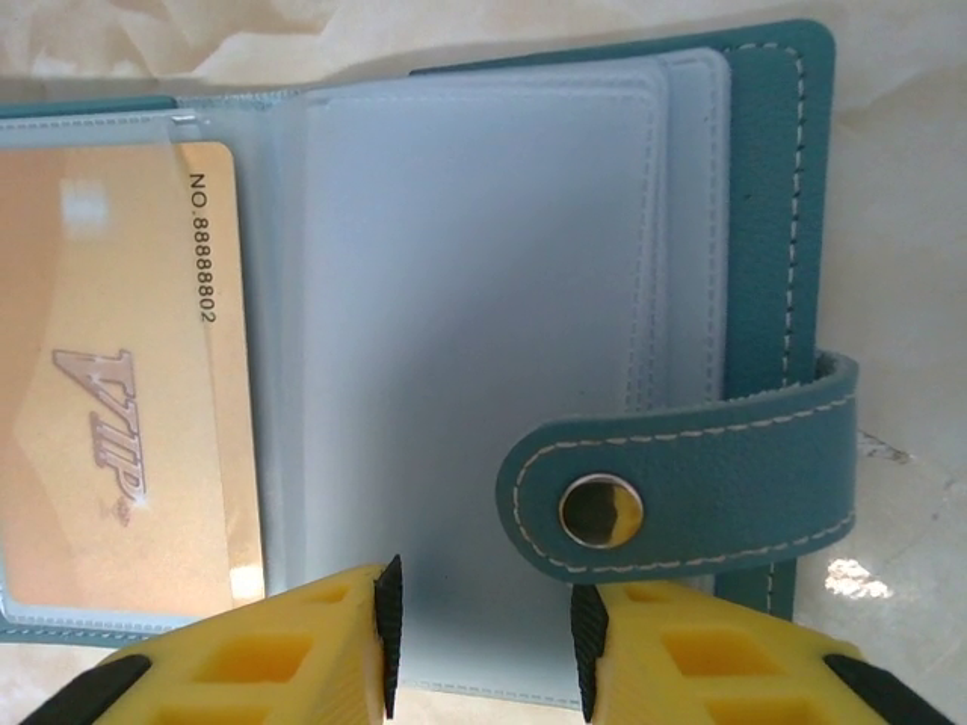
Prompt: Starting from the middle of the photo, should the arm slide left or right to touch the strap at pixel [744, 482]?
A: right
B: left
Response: A

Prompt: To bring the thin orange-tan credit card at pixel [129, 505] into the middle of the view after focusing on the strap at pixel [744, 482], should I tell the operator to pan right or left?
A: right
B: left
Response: B

